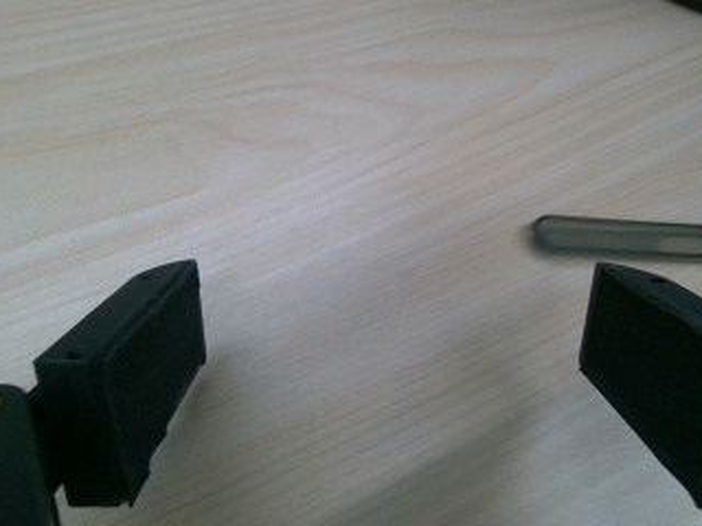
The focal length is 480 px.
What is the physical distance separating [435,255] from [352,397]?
0.046 metres

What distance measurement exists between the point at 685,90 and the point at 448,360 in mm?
147

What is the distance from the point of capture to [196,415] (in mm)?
107

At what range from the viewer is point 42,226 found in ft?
0.407

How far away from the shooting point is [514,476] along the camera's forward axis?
0.356 feet

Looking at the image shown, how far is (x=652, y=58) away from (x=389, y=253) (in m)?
0.143

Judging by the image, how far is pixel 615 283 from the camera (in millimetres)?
85

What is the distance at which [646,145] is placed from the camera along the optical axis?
0.529ft

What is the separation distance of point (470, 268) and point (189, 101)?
10.0cm

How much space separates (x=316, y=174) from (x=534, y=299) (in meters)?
0.071

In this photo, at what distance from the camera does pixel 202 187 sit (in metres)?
0.135

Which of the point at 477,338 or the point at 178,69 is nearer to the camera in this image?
the point at 477,338

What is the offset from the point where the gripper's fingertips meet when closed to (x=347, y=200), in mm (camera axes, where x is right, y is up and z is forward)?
(-11, 26, 24)

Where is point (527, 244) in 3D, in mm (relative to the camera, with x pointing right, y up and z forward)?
(51, 5, 138)

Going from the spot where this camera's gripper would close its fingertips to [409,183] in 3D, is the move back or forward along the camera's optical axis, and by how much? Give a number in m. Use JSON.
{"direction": "forward", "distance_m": 0.030}

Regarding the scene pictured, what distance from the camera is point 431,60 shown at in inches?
6.70

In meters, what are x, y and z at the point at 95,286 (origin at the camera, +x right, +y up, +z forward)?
(-0.064, -0.006, 0.118)

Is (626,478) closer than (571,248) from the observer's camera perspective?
Yes

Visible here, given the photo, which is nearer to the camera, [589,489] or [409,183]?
[589,489]

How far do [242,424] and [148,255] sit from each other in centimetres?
5.0

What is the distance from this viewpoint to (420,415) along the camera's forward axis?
0.112 metres

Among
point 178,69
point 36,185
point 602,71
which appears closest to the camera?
point 36,185

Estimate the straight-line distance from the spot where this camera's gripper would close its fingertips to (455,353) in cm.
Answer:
2.4

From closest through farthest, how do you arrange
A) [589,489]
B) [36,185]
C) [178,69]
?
[589,489], [36,185], [178,69]

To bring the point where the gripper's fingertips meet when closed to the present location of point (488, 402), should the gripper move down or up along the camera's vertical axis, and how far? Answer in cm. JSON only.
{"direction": "down", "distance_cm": 2.6}

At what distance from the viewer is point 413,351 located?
119 millimetres

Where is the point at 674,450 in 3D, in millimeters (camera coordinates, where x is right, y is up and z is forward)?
(51, -29, 74)
